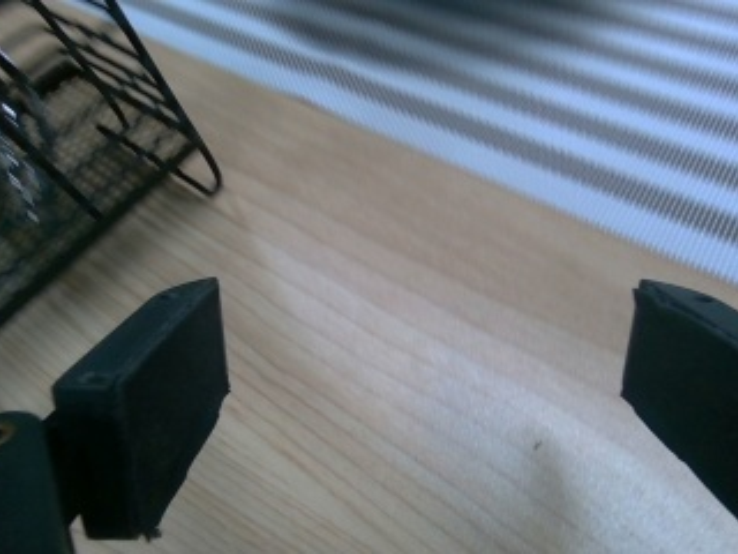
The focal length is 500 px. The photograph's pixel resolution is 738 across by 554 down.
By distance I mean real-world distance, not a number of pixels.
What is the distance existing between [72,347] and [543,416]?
156 mm

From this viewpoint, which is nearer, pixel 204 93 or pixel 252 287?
pixel 252 287

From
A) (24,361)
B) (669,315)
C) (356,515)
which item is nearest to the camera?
(669,315)

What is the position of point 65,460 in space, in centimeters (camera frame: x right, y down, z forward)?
(-3.8, 2.3, 6.4)

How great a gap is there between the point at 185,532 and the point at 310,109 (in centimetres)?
16.7

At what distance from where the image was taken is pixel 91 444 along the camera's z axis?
2.50 inches

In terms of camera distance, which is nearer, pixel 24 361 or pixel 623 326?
pixel 623 326

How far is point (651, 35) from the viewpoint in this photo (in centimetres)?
21.5

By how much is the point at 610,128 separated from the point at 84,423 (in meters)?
0.198

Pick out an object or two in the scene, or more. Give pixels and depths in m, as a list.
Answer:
- striped placemat (642, 139): 0.187 m

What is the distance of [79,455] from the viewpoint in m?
0.064

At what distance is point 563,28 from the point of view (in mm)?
225

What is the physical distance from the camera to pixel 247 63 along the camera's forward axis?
0.242 metres

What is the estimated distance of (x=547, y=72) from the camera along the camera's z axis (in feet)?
0.694

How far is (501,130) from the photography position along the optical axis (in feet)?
0.652

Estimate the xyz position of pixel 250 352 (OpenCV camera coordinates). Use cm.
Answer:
(-3.9, 2.5, 16.5)

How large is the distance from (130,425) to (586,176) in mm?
171

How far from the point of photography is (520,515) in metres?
0.131
